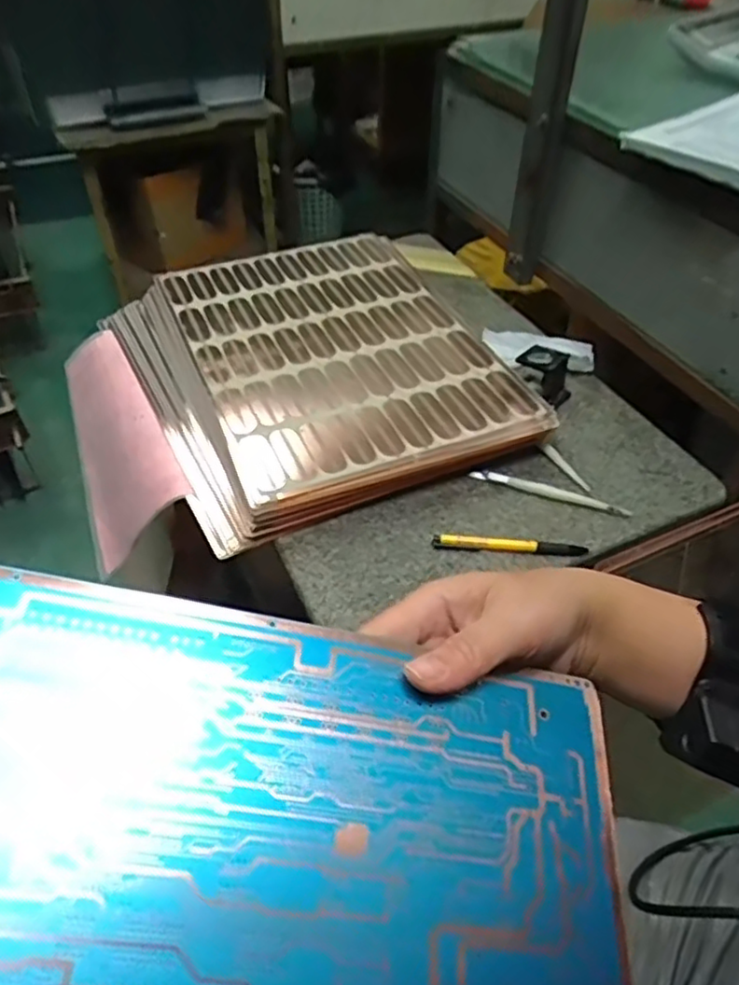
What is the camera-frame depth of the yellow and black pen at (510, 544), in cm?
58.7
